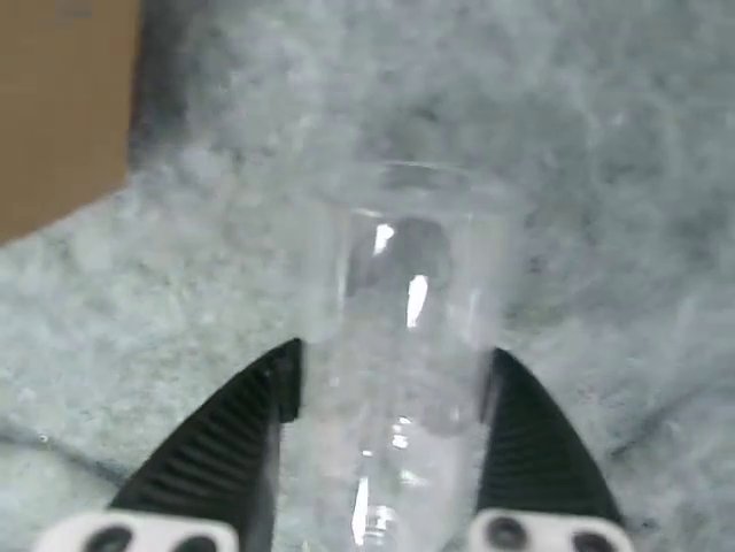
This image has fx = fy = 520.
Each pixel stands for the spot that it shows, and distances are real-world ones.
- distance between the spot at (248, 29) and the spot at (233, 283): 0.062 m
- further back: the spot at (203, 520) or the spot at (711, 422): the spot at (711, 422)
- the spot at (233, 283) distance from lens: 0.138 m
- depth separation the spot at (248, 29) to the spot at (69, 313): 0.028 m
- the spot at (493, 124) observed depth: 0.122 m
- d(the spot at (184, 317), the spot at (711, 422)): 0.153 m
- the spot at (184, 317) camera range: 0.142 m
